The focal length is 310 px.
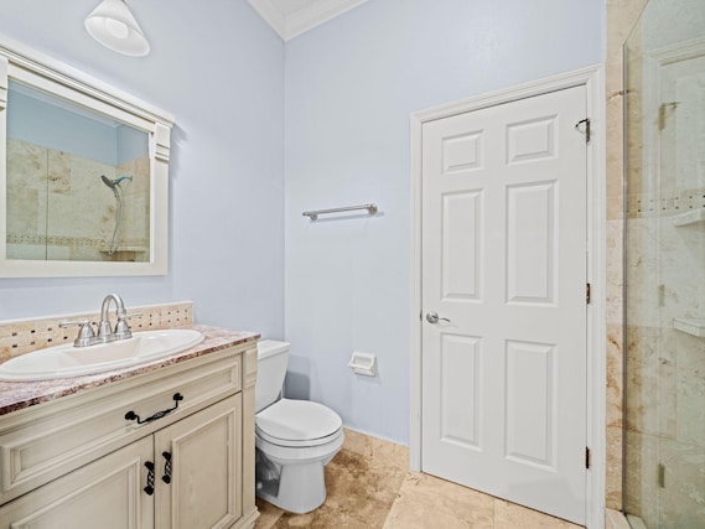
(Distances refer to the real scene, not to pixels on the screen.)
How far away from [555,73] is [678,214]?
79 cm

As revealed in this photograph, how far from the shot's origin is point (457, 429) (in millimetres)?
1604

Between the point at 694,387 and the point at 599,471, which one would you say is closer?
the point at 694,387

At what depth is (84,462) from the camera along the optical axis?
814 millimetres

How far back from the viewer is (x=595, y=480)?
4.28 ft

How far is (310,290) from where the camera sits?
210 cm

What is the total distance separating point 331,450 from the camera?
1422 millimetres

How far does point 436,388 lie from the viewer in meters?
1.66

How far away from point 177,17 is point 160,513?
2.07 meters

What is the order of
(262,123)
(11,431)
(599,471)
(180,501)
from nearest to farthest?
(11,431) < (180,501) < (599,471) < (262,123)

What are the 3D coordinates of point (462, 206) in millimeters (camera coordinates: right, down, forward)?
(574, -301, 1587)

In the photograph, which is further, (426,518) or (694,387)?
(426,518)

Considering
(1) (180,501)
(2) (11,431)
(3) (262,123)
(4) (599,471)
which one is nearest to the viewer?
(2) (11,431)

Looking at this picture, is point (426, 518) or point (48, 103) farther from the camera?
point (426, 518)

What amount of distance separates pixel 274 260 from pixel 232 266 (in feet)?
1.13

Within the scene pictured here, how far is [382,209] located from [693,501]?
5.73 ft

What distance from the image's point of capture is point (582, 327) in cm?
134

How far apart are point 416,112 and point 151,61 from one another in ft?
4.27

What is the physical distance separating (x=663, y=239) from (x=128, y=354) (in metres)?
2.13

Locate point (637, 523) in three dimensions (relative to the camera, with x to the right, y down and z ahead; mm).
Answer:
(1168, 1059, 1235)

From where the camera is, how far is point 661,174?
120cm

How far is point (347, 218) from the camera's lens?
6.38 ft

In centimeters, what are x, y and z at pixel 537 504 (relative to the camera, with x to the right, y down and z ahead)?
(86, 112, 142)
